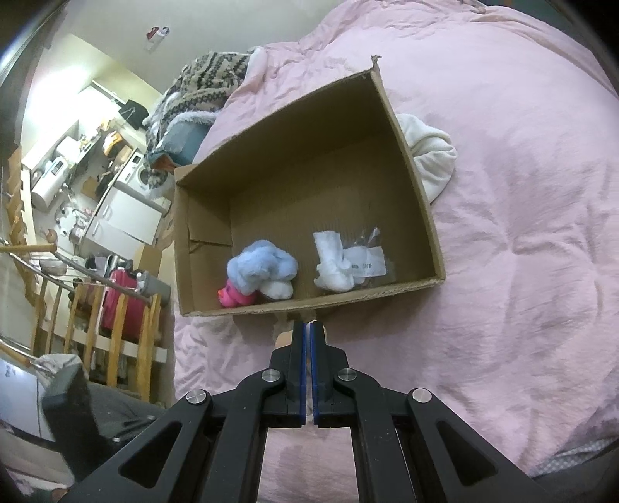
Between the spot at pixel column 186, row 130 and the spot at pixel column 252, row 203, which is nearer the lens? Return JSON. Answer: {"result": "spot at pixel column 252, row 203"}
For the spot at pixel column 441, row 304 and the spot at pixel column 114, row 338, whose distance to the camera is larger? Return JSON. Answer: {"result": "spot at pixel column 114, row 338"}
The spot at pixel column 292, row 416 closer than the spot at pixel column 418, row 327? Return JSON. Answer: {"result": true}
